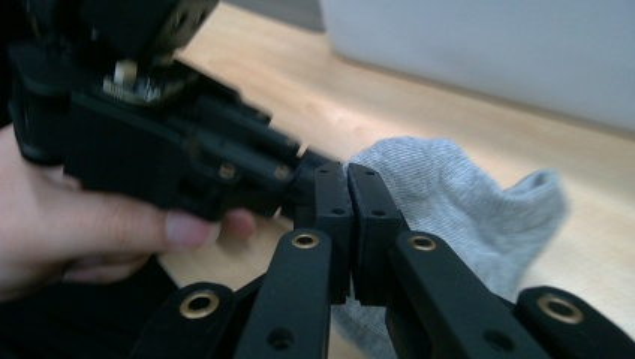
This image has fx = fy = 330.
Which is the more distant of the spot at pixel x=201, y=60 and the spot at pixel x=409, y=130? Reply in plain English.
The spot at pixel x=201, y=60, it's more distant.
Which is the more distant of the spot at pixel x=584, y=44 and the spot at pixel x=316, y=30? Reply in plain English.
The spot at pixel x=316, y=30, it's more distant.
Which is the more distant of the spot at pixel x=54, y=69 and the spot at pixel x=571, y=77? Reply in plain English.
The spot at pixel x=571, y=77, it's more distant.
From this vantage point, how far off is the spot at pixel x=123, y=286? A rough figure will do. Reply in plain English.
I'd say 18 centimeters.
